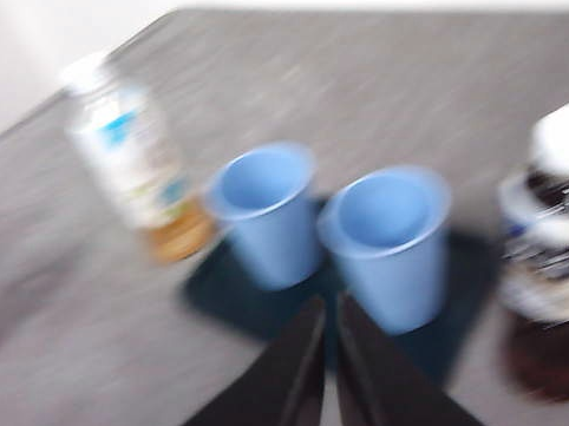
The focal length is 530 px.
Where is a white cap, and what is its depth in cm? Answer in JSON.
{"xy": [89, 73], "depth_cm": 42.4}
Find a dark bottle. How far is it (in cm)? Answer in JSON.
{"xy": [567, 207], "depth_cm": 25.4}
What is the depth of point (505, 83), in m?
0.631
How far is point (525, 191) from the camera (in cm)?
26.8
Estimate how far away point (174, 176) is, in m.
0.484
